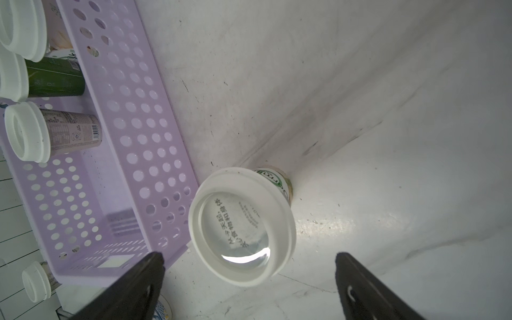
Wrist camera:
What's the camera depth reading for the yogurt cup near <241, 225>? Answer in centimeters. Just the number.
12

